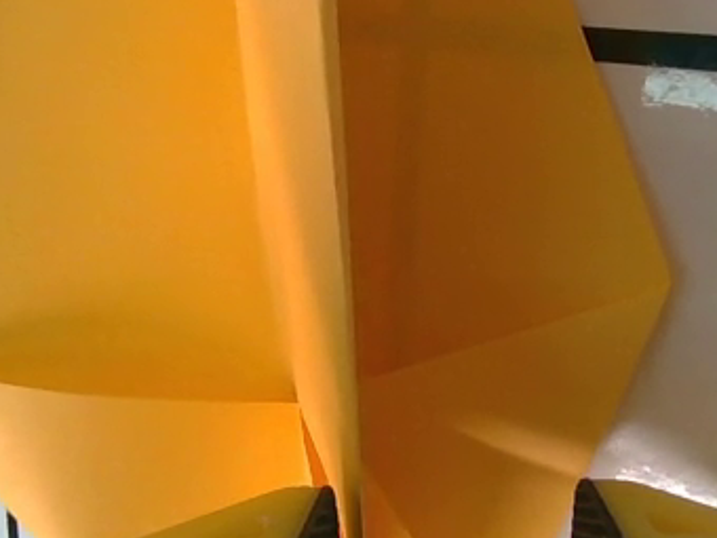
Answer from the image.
[INFO] spatial distance the point at (233, 311) to the point at (488, 66) (millimetres): 55
[INFO] closer one (the point at (496, 450), the point at (199, 222)): point at (496, 450)
[INFO] viewer distance to the point at (93, 146) (millimetres): 124
